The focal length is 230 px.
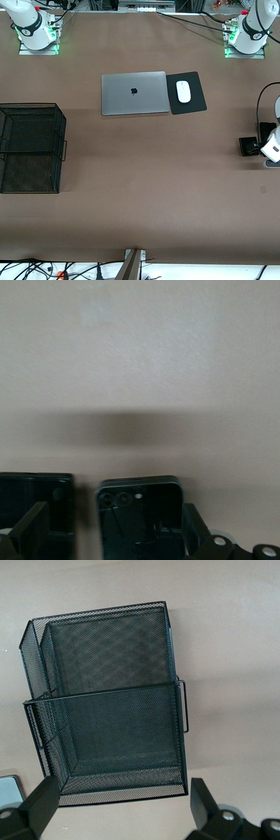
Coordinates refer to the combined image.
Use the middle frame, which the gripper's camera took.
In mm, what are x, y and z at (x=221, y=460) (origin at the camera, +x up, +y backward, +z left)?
(-34, -194, -69)

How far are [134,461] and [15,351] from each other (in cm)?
13.2

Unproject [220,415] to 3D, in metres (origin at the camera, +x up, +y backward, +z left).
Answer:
(0.004, -0.188, -0.066)

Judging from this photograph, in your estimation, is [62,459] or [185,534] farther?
[62,459]

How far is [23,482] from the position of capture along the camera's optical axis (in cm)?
18.3

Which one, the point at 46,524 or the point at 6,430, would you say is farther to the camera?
the point at 6,430

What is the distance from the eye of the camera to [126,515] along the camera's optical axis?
0.595 feet

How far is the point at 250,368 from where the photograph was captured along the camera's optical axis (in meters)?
0.18

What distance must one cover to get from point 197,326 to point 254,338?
46 millimetres

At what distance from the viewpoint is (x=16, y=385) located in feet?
0.60

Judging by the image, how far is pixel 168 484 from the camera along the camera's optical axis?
0.18 m

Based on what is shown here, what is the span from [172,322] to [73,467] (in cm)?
14.3

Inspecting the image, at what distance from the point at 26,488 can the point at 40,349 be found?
0.380ft

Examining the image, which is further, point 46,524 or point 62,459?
point 62,459

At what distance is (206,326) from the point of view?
178mm

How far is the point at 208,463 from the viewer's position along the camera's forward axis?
0.636ft

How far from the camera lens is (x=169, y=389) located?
0.18 meters
